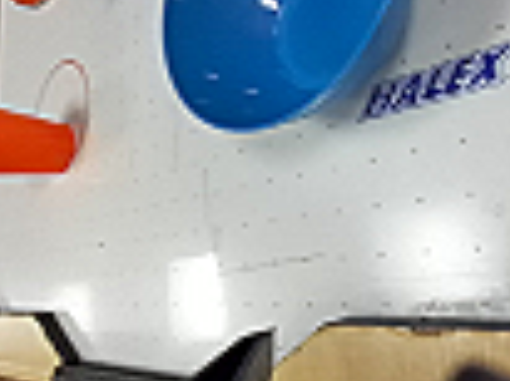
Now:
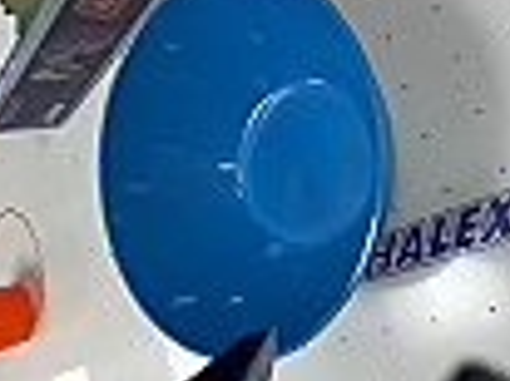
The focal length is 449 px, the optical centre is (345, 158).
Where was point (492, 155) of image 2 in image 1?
[493, 15]
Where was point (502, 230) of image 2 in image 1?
[487, 77]
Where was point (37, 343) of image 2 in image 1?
[72, 174]
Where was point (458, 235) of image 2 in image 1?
[450, 81]
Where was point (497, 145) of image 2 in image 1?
[499, 7]
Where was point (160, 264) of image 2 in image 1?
[200, 75]
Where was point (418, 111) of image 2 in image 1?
out of view
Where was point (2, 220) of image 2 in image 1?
[62, 69]
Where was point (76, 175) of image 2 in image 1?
[135, 30]
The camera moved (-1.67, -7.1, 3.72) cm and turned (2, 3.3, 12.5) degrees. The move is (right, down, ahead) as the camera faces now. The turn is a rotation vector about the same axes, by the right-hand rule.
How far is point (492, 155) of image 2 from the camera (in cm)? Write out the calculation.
Match in image 1: (493, 15)
Lens distortion: small
With the camera's turn undone = (493, 15) rotated by (-2, -3.3, -12.5) degrees = (432, 9)
Parallax in y = 9 - 155 = -146 px
Pixels from centre = 9 - 158 = -149 px
Depth = (focal length * move down - pixels from centre * move ahead) / parallax = (449 * (-7.1) - (-149) * 3.72) / (-146) = (-3187.9 - (-554.28)) / (-146) = -2633.62 / (-146) = 18.0 cm
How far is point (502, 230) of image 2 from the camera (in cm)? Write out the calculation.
Match in image 1: (487, 77)
Lens distortion: small
With the camera's turn undone = (487, 77) rotated by (-2, -3.3, -12.5) degrees = (440, 69)
Parallax in y = 69 - 230 = -161 px
Pixels from centre = 69 - 158 = -89 px
Depth = (focal length * move down - pixels from centre * move ahead) / parallax = (449 * (-7.1) - (-89) * 3.72) / (-161) = (-3187.9 - (-331.08)) / (-161) = -2856.82 / (-161) = 17.7 cm
